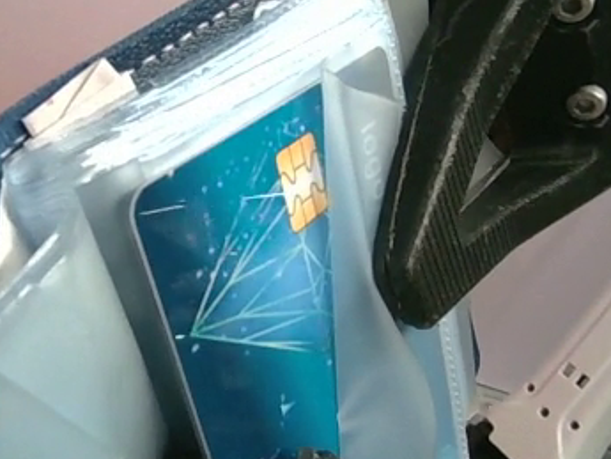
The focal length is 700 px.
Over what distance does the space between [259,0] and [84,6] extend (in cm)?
63.2

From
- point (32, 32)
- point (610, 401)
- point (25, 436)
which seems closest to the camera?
point (25, 436)

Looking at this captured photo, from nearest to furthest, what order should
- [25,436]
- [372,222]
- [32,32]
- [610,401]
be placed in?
[25,436] < [372,222] < [610,401] < [32,32]

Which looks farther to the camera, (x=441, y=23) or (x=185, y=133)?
(x=441, y=23)

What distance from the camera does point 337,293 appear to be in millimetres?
94

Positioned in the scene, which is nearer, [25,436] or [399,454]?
[25,436]

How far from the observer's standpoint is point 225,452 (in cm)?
8.0

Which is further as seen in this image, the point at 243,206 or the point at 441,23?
the point at 441,23

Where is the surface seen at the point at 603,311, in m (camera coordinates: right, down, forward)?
(0.181, 0.050, 0.438)

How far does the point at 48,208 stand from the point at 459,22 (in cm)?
7.6

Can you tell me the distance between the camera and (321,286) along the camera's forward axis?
0.298ft

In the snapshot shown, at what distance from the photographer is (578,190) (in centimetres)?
13.8

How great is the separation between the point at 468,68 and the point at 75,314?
7.2 centimetres

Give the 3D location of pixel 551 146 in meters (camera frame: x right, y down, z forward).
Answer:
(0.049, -0.017, 0.143)

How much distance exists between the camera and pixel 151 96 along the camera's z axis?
0.072 meters

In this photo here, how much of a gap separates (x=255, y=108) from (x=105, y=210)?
0.022 meters

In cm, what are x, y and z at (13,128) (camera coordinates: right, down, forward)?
(-2.9, -1.0, 6.6)

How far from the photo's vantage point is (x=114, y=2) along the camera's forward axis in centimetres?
65.3

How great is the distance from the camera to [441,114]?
107mm

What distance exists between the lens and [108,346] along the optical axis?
0.069 meters

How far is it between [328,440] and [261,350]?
0.021 meters

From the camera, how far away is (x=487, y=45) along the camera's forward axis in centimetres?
11.0

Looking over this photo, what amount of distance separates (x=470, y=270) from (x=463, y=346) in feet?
0.066
